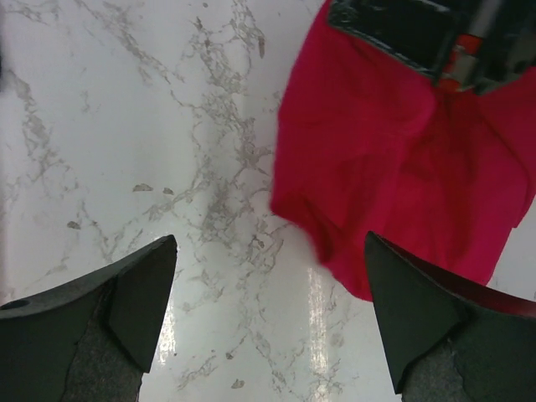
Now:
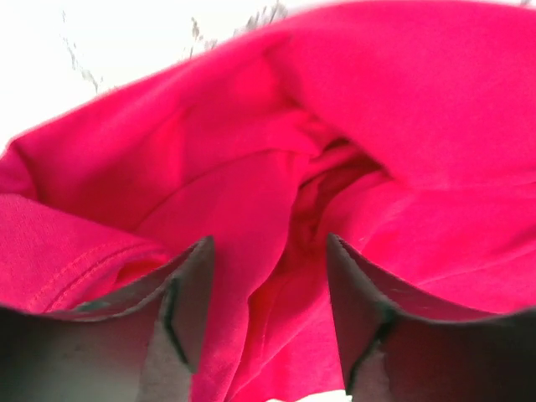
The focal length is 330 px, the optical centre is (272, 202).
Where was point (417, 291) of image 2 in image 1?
on the gripper
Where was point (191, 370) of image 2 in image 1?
on the gripper
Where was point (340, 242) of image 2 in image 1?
on the gripper
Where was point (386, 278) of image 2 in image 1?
on the gripper
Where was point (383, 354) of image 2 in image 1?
on the gripper
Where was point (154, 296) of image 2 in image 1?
on the gripper
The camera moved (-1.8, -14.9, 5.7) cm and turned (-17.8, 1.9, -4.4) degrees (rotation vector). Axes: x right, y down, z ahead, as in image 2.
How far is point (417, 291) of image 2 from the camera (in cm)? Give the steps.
In image 1: it moves with the camera, so can't triangulate
Depth by eye ~ 8.4 cm
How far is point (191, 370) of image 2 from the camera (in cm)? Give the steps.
In image 1: it moves with the camera, so can't triangulate
Depth by eye ~ 10.6 cm
